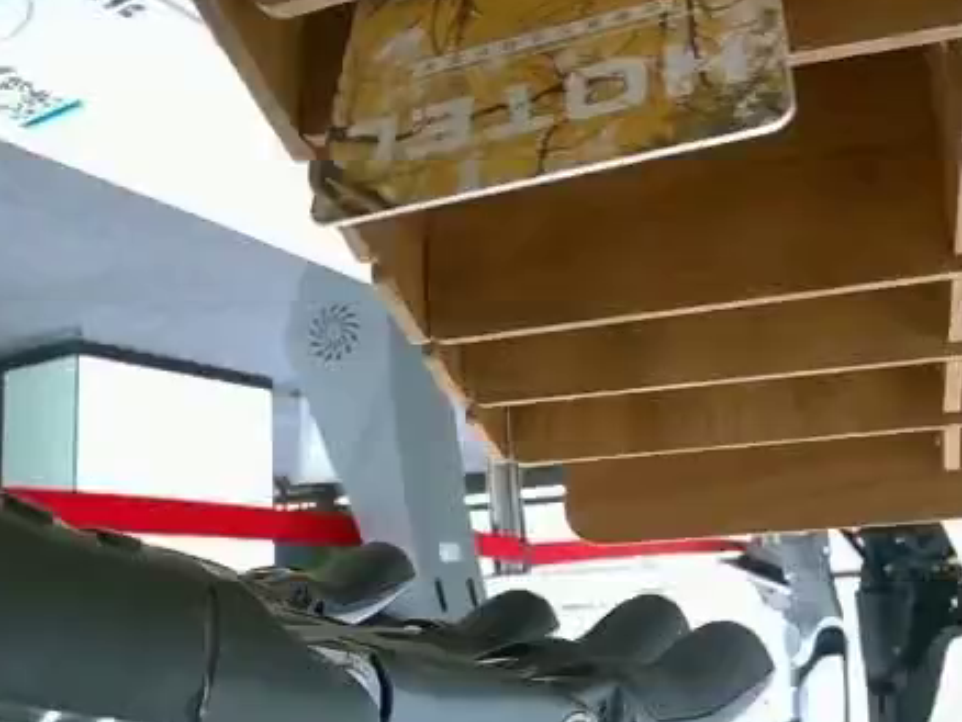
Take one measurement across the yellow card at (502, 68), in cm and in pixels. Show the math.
Actual span ~ 5.5 cm
Endpoints: (329, 107), (781, 6)
Apparent span = sqrt((781 - 329)**2 + (107 - 6)**2) = 463 px
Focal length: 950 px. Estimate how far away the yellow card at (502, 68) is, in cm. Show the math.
Depth = focal length * actual span / apparent span = 950 * 5.5 / 463 = 11.3 cm
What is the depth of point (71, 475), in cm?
319.6
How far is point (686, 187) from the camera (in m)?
0.18
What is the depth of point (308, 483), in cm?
440.0
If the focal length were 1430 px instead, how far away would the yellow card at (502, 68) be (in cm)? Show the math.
Depth = focal length * actual span / apparent span = 1430 * 5.5 / 463 = 17.0 cm
